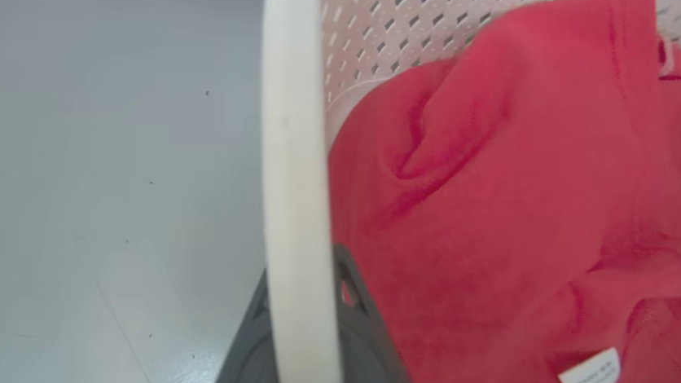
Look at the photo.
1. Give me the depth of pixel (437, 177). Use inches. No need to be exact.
7 in
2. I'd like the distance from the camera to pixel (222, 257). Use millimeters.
255 mm
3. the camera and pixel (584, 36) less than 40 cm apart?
yep
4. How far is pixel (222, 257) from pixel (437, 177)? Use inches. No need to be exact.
6 in
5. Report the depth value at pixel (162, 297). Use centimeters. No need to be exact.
25 cm
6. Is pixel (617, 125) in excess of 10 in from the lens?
nope
